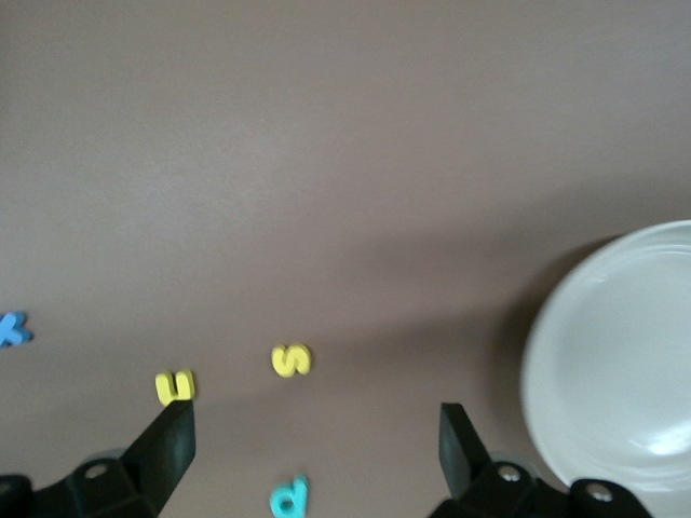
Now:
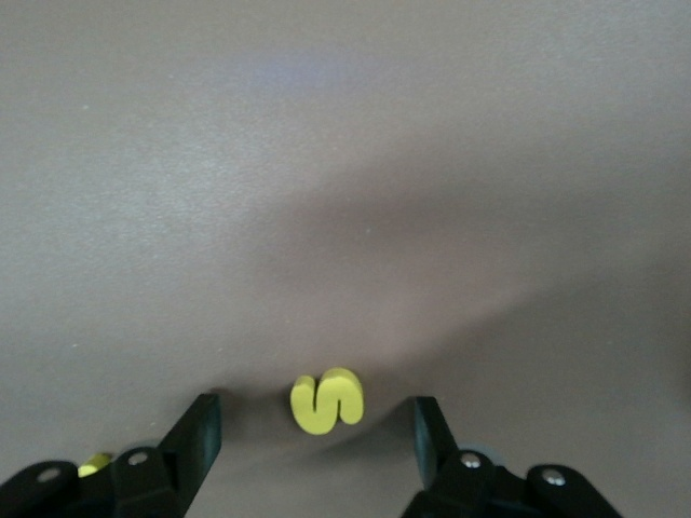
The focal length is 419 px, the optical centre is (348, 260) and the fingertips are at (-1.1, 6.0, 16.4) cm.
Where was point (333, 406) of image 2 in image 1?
[294, 364]
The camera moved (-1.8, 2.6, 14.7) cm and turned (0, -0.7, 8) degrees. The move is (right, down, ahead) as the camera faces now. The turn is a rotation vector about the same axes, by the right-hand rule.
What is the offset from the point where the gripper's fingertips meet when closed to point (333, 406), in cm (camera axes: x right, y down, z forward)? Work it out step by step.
Same point in image 1: (294, 364)
Lens distortion: small
With the camera's turn undone = (294, 364) rotated by (0, 0.7, -8) degrees = (314, 370)
Parallax in y = 370 - 406 = -36 px
Pixels from centre = 370 - 260 = 110 px
Depth = (focal length * move down - pixels from centre * move ahead) / parallax = (419 * 2.6 - 110 * 14.7) / (-36) = (1089.4 - 1617) / (-36) = -527.6 / (-36) = 14.7 cm
Right of the camera = (x - centre x) * depth / focal length = (333 - 348) * 14.7 / 419 = -0.5 cm
Down from the camera = (y - centre y) * depth / focal length = (406 - 260) * 14.7 / 419 = 5.1 cm
From the fingertips = (right, down, depth) - fingertips = (-0.5, 5.1, 14.7) - (-1.1, 6.0, 16.4) = (0.6, -0.9, -1.7) cm
Between the fingers? maybe
